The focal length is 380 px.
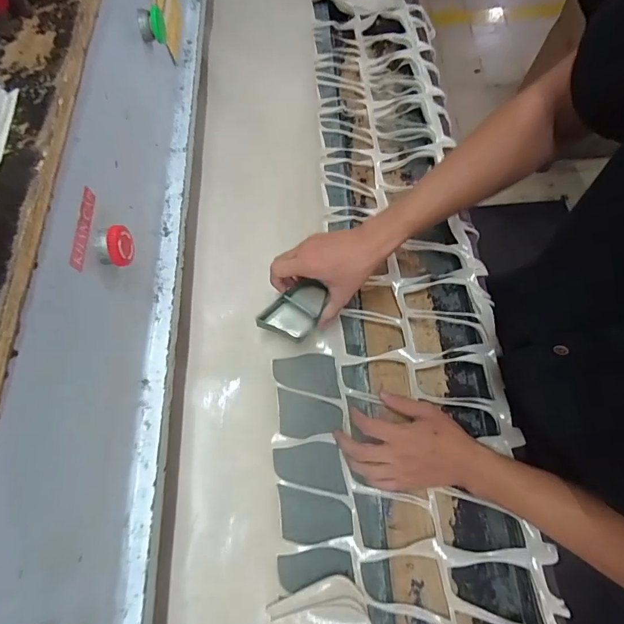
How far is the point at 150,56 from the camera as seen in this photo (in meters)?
0.513

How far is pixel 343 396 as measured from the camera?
511 millimetres

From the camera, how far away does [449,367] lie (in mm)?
534

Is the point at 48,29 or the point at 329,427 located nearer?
the point at 48,29

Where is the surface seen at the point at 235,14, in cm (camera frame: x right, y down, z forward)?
(-15.9, -61.1, 77.8)

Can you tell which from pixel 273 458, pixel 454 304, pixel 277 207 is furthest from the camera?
pixel 277 207

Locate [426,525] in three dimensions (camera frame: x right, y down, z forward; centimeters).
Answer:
(13.8, 25.8, 47.0)

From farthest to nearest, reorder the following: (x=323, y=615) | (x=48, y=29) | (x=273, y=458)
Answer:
(x=273, y=458)
(x=323, y=615)
(x=48, y=29)

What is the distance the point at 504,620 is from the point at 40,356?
573 millimetres

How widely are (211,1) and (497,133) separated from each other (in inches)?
27.84

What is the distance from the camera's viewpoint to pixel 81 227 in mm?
330

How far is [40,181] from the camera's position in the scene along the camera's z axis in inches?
10.96

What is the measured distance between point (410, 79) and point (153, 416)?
701 millimetres

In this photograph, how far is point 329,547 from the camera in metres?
0.458

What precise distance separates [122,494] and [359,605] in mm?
286

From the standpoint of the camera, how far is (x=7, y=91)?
1.007 ft

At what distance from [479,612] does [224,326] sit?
46.0 centimetres

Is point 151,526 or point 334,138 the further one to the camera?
point 334,138

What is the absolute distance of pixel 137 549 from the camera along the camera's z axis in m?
0.375

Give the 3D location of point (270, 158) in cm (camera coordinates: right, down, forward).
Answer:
(-7.3, -26.8, 66.6)

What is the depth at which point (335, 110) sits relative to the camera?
0.696 metres

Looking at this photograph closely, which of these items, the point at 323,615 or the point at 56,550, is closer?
the point at 56,550

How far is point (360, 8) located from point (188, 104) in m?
0.458
